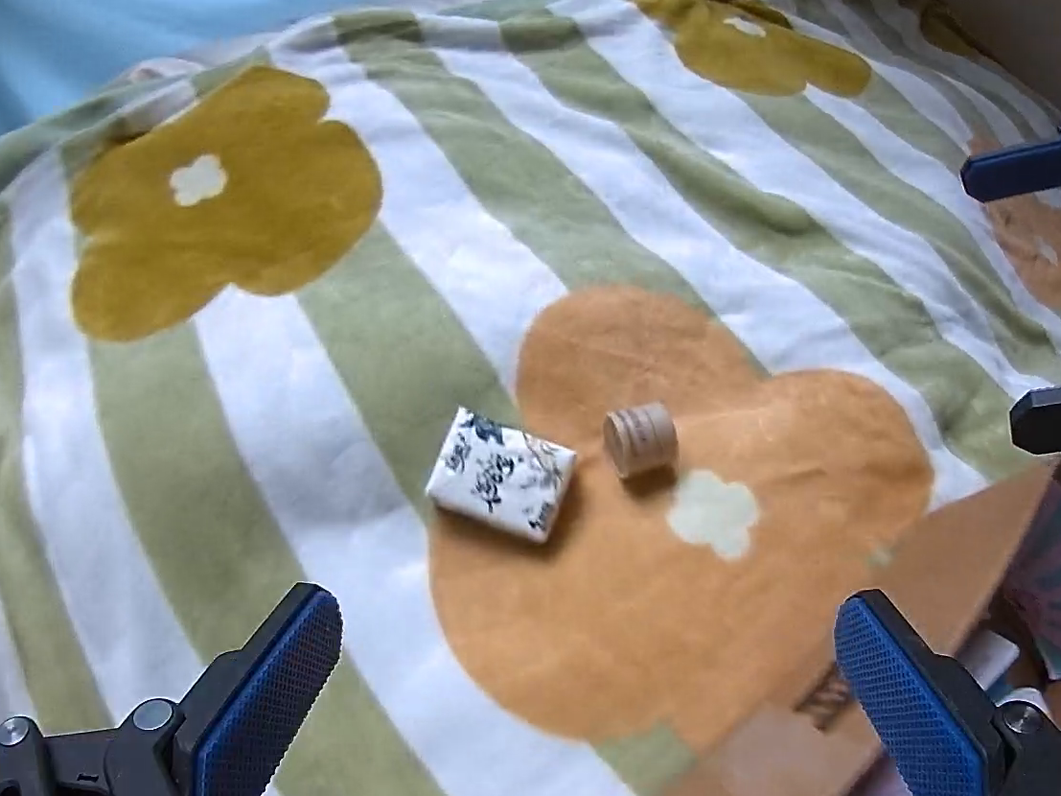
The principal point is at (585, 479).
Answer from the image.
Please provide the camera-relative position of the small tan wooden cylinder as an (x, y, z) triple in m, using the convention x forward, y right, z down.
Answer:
(0.300, 0.023, 0.005)
